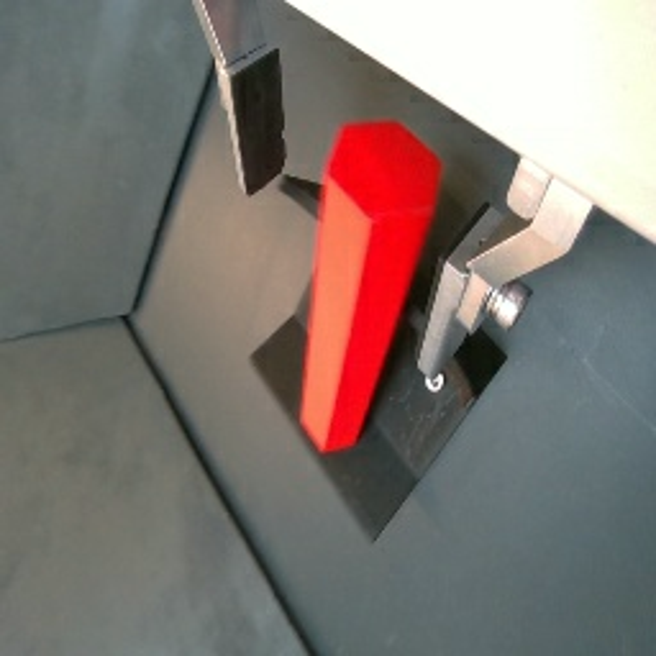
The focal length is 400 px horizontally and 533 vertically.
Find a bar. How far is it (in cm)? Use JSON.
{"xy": [362, 283], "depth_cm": 14.3}
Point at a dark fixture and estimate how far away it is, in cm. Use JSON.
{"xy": [385, 442], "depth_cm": 25.4}
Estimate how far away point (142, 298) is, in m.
0.40
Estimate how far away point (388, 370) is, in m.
0.25
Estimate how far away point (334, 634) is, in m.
0.30
